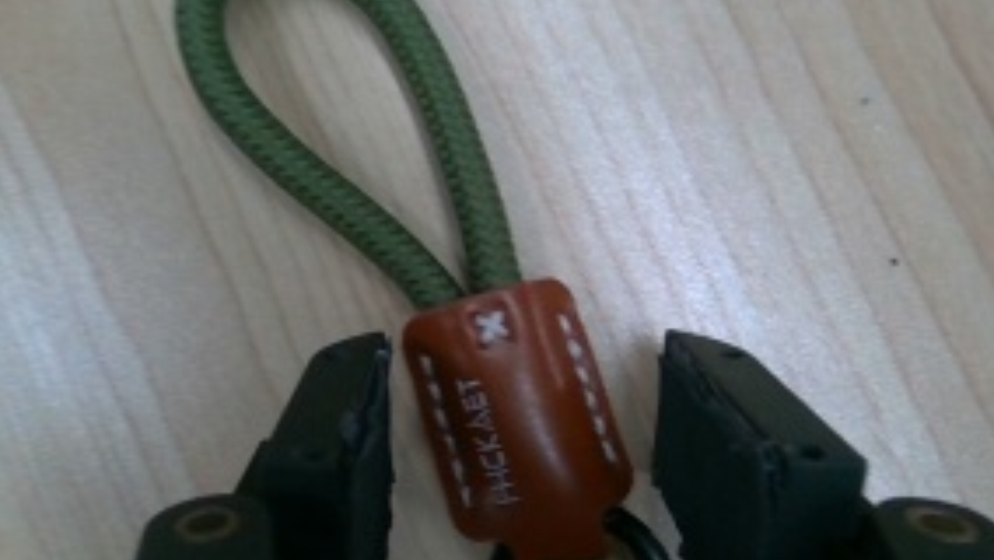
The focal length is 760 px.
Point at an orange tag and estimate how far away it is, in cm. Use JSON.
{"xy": [509, 393], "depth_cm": 10.1}
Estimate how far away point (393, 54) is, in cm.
11.5
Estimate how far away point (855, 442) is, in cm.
11.0
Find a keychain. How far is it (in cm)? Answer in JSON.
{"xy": [495, 341], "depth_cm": 10.1}
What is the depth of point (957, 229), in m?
0.110
